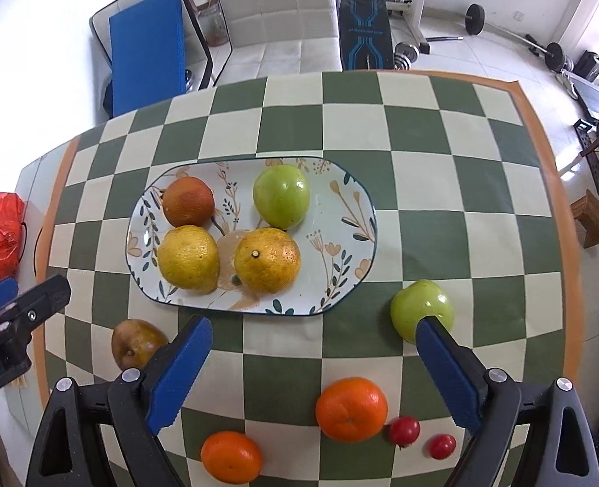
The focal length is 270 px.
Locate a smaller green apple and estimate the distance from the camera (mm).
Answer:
(421, 307), 202 mm

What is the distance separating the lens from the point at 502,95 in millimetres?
290

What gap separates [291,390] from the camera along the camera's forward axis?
23.7 centimetres

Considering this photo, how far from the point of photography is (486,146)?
272 mm

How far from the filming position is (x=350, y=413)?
0.183m

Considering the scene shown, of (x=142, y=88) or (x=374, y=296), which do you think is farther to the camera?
(x=142, y=88)

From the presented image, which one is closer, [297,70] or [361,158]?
[361,158]

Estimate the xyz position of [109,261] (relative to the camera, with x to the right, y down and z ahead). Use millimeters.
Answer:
(-257, 23, 298)

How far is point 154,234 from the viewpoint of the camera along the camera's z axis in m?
0.284

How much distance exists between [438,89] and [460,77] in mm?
66

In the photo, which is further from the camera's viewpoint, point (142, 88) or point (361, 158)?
point (142, 88)

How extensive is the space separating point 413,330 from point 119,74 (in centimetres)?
105.7

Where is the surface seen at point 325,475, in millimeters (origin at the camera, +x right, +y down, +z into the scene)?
(24, 246, 206)

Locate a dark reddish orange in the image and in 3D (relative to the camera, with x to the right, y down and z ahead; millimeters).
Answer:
(188, 201), at (-106, -39, 238)

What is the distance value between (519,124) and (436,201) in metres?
0.226

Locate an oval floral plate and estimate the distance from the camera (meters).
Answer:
(349,226), 0.256 meters

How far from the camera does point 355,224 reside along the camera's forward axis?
0.252 meters

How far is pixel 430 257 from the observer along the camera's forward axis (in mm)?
251

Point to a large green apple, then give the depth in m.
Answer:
(281, 195), 0.229 m

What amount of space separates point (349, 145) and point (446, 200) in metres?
0.126

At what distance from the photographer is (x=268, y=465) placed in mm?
216

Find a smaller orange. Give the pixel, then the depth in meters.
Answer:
(231, 456), 0.186 meters
